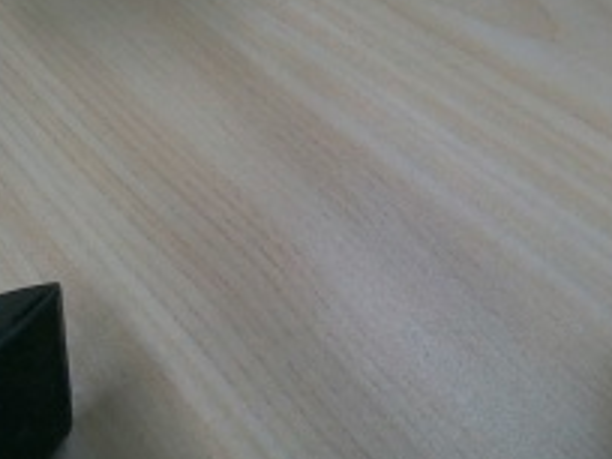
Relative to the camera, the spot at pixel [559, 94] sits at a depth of 13.0 cm.
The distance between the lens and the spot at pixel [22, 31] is 13.9 cm.
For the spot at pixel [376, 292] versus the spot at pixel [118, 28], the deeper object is the spot at pixel [118, 28].
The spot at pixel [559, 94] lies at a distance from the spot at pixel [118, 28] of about 9.1 cm.
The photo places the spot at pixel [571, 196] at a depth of 11.8 cm.
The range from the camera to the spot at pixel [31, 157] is 12.2 cm.
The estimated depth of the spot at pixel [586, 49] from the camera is 13.6 cm.
